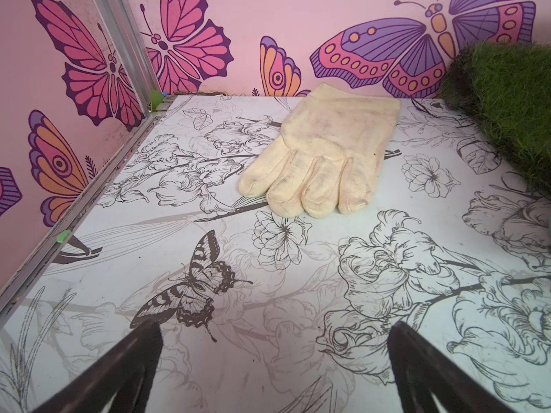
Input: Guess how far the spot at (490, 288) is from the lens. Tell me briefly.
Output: Its depth is about 17.9 cm.
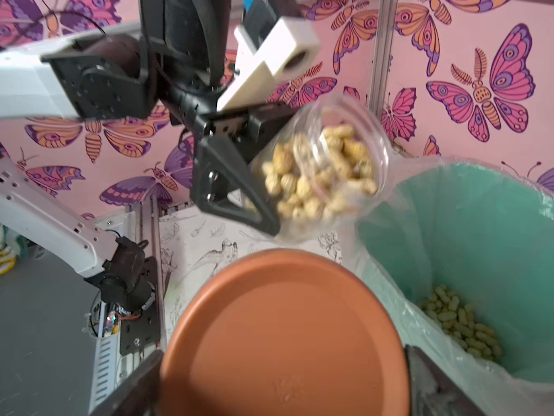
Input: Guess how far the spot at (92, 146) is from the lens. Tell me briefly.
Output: Its depth is about 66.2 cm.
